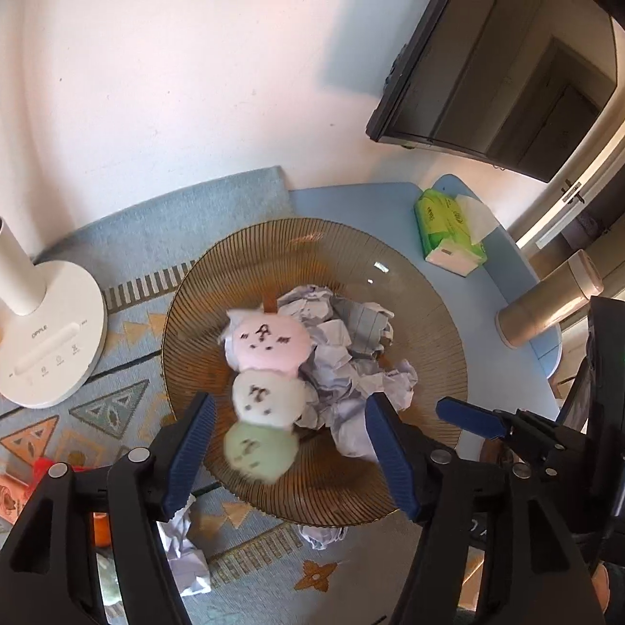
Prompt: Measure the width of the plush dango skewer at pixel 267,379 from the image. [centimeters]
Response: 4.9cm

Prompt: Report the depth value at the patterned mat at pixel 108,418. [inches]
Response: 8.5in

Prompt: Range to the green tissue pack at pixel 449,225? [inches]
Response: 15.0in

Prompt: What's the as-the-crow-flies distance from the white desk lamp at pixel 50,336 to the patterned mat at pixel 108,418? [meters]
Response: 0.098m

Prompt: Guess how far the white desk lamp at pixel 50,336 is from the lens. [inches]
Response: 8.4in

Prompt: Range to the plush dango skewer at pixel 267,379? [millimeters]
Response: 189mm

